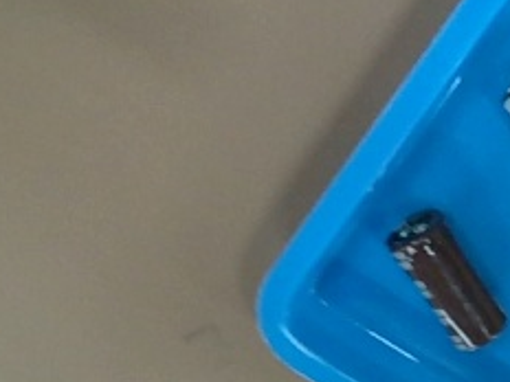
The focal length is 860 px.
Question: If you faced the camera, which of your ears, right or left, would be farther from the dark brown capacitor at 425,246?
Answer: Right.

Question: If the dark brown capacitor at 425,246 were pushed directly away from the centre of the photo, which way would it move in the image, left or right?
Answer: Right.

